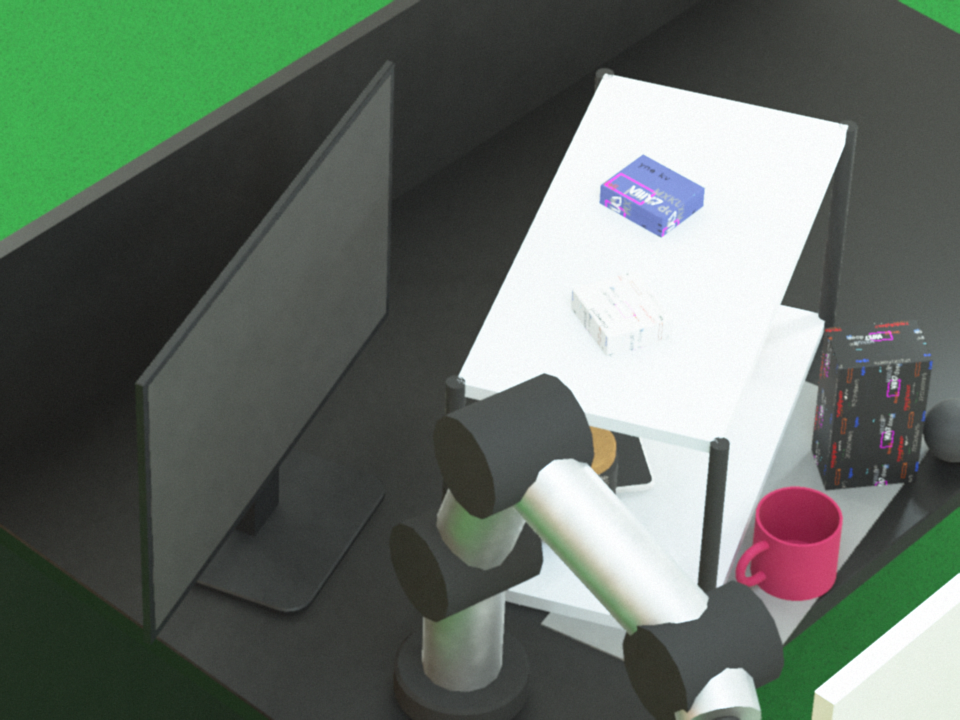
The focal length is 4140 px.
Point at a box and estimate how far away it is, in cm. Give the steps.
Pixel: (652, 195)
Edge pixels: (614, 174), (689, 216)
Size in the image = sqrt((689 - 614)^2 + (216 - 174)^2) = 86 px
True size: about 8.8 cm
Distance from the camera = focal length * true size / size in the image = 4140 * 8.8 / 86 = 423.6 cm
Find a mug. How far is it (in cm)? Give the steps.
Pixel: (793, 544)
Edge pixels: (777, 597), (814, 490)
Size in the image = sqrt((814 - 777)^2 + (597 - 490)^2) = 113 px
True size: about 11.6 cm
Distance from the camera = focal length * true size / size in the image = 4140 * 11.6 / 113 = 425.0 cm
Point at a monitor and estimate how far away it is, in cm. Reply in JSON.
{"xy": [270, 390], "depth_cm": 407.6}
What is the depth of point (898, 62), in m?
4.840
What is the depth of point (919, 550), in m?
5.183
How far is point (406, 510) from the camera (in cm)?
424.4
